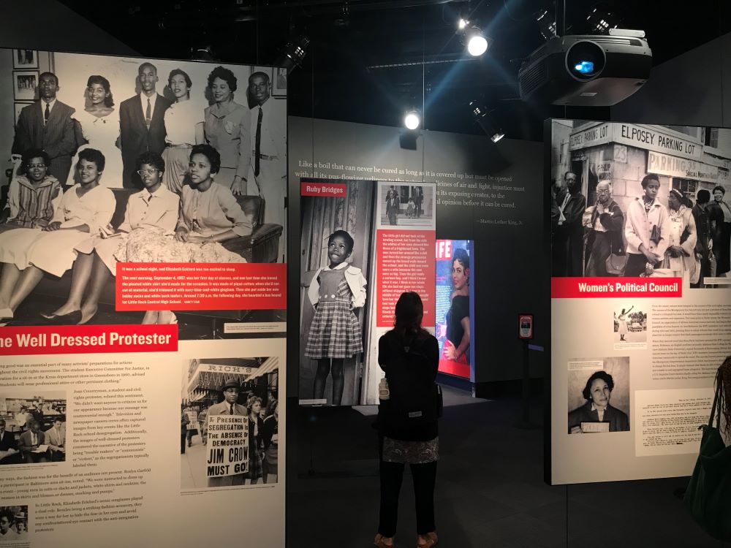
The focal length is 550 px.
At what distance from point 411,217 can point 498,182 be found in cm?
330

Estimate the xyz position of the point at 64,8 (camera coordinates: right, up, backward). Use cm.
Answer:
(-209, 185, -379)

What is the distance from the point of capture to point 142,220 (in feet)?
7.50

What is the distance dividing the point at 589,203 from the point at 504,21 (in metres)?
3.02

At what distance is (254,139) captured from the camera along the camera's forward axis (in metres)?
2.38

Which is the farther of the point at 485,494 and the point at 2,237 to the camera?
the point at 485,494

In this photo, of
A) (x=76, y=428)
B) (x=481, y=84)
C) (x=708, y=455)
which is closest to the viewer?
(x=708, y=455)

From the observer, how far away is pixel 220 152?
2348 millimetres

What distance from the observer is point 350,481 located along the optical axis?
4414 millimetres

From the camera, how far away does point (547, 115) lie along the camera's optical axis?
7.55m

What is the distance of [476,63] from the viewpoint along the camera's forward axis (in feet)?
20.4

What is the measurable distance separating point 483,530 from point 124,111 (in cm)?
315

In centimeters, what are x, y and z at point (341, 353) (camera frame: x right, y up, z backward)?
(-19, -62, -430)

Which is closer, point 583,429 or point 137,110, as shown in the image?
point 137,110

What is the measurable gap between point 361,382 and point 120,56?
113 inches

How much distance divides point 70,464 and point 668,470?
3.04m

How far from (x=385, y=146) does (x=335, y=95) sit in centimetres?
84

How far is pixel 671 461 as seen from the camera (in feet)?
10.1

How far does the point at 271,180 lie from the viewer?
2389 millimetres

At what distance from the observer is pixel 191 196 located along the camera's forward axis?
7.62ft

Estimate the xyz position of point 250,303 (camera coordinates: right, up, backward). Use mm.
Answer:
(-505, -130, -2393)

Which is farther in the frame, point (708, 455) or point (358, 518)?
point (358, 518)

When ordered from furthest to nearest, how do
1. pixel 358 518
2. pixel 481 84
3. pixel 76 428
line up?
pixel 481 84 → pixel 358 518 → pixel 76 428
